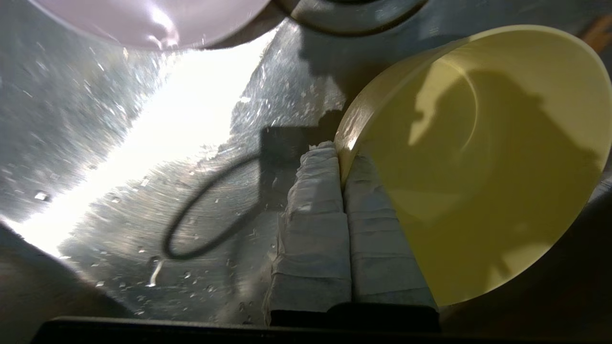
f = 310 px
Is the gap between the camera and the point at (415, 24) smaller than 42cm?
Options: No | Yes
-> Yes
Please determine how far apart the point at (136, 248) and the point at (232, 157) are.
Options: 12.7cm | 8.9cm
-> 8.9cm
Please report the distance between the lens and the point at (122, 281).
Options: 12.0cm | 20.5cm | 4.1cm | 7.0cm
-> 20.5cm
